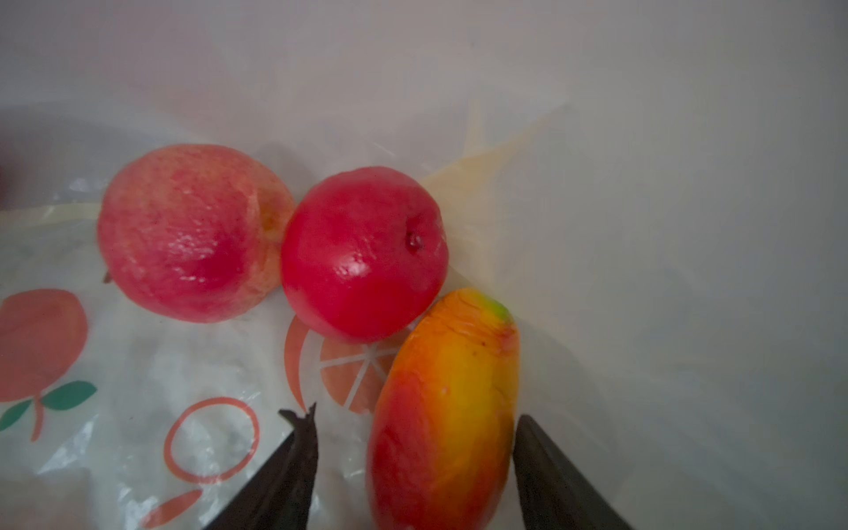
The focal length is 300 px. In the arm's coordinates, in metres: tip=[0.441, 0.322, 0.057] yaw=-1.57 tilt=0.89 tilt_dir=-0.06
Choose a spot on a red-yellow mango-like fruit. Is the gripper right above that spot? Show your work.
Red-yellow mango-like fruit: at (449, 403)
Where the gripper would land: (419, 432)
Error right in the image ≈ 0.008 m
Error up in the image ≈ 0.008 m
Image right, in the arm's axes = (cos(yaw), sin(yaw)) = (cos(-1.57), sin(-1.57)) = (0.001, -1.000)
Image up, in the arm's axes = (-sin(yaw), cos(yaw)) = (1.000, 0.001)
Move = error right × image right + error up × image up = 0.008 × (0.001, -1.000) + 0.008 × (1.000, 0.001) = (0.008, -0.008) m
New position = tip + move = (0.441, 0.322) + (0.008, -0.008) = (0.449, 0.314) m
Length of the move = √(0.008² + (-0.008)²) = 0.011 m
Lined up (within 0.02 m)? 0.011 < 0.02, so yes
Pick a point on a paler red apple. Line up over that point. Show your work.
Paler red apple: at (192, 233)
Where the gripper would land: (419, 432)
Error right in the image ≈ -0.073 m
Error up in the image ≈ 0.053 m
Image right, in the arm's axes = (cos(yaw), sin(yaw)) = (cos(-1.57), sin(-1.57)) = (0.001, -1.000)
Image up, in the arm's axes = (-sin(yaw), cos(yaw)) = (1.000, 0.001)
Move = error right × image right + error up × image up = -0.073 × (0.001, -1.000) + 0.053 × (1.000, 0.001) = (0.053, 0.073) m
New position = tip + move = (0.441, 0.322) + (0.053, 0.073) = (0.494, 0.395) m
Length of the move = √(0.053² + 0.073²) = 0.090 m
Lined up already (within 0.02 m)? 0.090 ≥ 0.02, so no
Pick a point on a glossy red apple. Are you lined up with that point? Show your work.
Glossy red apple: at (362, 255)
Where the gripper would land: (419, 432)
Error right in the image ≈ -0.020 m
Error up in the image ≈ 0.048 m
Image right, in the arm's axes = (cos(yaw), sin(yaw)) = (cos(-1.57), sin(-1.57)) = (0.001, -1.000)
Image up, in the arm's axes = (-sin(yaw), cos(yaw)) = (1.000, 0.001)
Move = error right × image right + error up × image up = -0.020 × (0.001, -1.000) + 0.048 × (1.000, 0.001) = (0.048, 0.020) m
New position = tip + move = (0.441, 0.322) + (0.048, 0.020) = (0.489, 0.342) m
Length of the move = √(0.048² + 0.020²) = 0.052 m
Lined up (within 0.02 m)? 0.052 ≥ 0.02, so no
